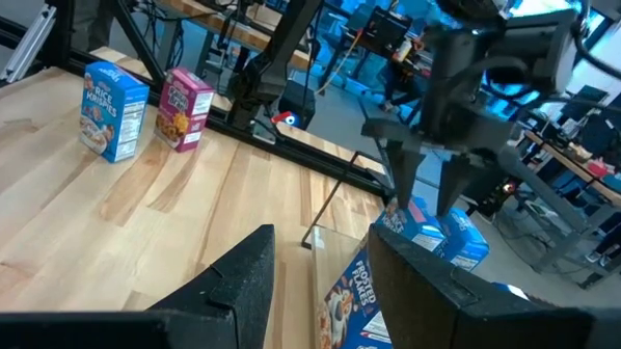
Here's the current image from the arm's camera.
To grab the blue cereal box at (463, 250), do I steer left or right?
Right.
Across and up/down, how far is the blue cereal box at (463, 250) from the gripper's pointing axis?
Right: 7.5in and down: 6.4in.
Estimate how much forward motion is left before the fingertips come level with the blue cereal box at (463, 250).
10.2in.
